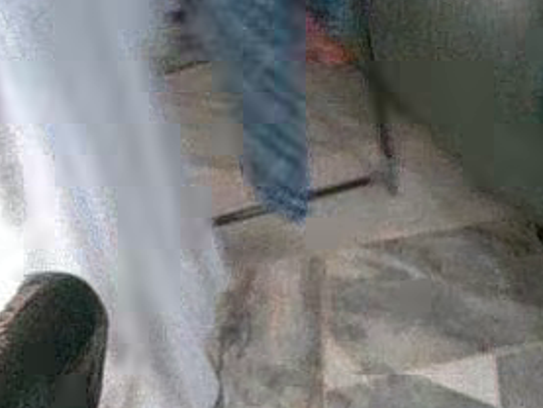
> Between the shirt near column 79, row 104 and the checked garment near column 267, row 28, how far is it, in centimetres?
roughly 18.3 cm
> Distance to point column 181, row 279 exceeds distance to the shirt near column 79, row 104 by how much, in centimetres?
roughly 30.4 cm
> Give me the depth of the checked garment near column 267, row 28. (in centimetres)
roughly 72.3 cm
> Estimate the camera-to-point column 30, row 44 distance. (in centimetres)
roughly 65.4 cm
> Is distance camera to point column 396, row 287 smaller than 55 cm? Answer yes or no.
no
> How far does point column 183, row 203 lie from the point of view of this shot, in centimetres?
roughly 102.0 cm
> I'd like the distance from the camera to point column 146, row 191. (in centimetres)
roughly 92.0 cm
